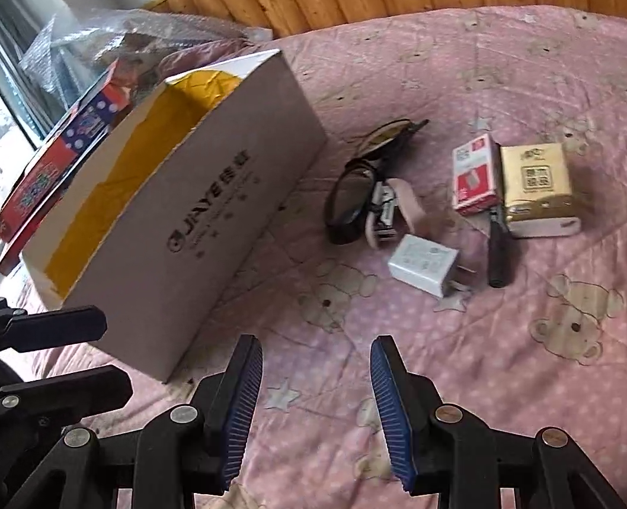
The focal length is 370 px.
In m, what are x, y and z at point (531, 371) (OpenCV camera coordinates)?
(0.129, 0.070, 0.180)

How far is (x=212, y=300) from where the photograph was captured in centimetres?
31.4

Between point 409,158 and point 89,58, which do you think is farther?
point 89,58

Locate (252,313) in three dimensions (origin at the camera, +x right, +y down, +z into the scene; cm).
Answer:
(-5.1, 4.9, 29.6)

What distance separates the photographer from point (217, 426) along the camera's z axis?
75 mm

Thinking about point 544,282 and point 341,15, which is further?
point 341,15

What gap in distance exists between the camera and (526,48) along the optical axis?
353 millimetres

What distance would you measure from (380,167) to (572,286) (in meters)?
0.188

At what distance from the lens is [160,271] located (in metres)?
0.264

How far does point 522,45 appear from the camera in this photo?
1.176 feet

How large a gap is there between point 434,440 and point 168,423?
6.2 centimetres

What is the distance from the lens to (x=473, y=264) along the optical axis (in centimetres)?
23.8

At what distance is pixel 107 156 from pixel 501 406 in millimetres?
484

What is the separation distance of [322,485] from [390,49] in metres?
0.536

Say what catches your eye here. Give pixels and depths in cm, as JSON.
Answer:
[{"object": "charger", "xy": [425, 264], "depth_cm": 23.4}]

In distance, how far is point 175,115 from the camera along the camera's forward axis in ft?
1.503

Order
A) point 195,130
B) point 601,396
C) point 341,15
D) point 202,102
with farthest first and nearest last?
point 341,15 → point 202,102 → point 195,130 → point 601,396

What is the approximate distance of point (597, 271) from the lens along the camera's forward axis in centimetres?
18.9
